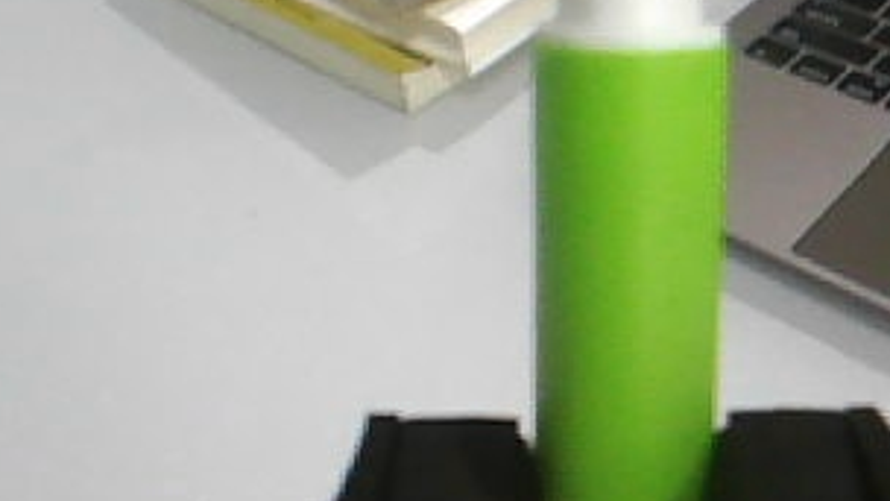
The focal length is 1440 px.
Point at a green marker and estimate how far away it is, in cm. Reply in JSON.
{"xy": [630, 57], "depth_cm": 9.6}
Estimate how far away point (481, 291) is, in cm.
43.2
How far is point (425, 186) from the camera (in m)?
0.47
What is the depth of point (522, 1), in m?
0.51
